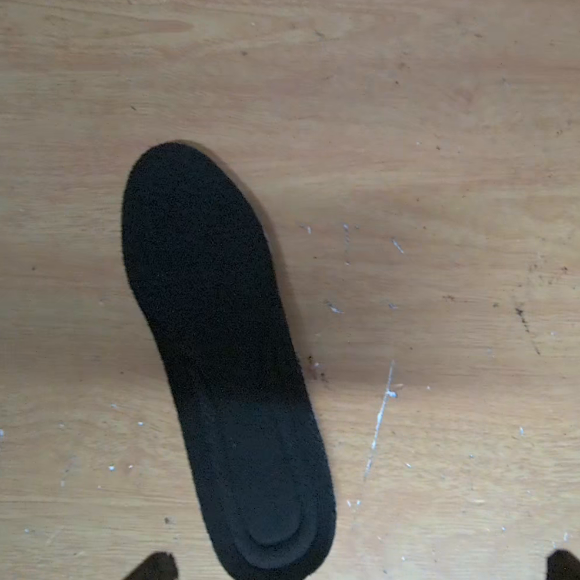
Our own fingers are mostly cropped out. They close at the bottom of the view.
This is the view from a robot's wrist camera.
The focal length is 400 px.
(1) Compared with the jaws, is the black insole on the left or the right?
Solution: Left
(2) Along the approach axis only, how far from the fingertips to the black insole?
Solution: 0.121 metres
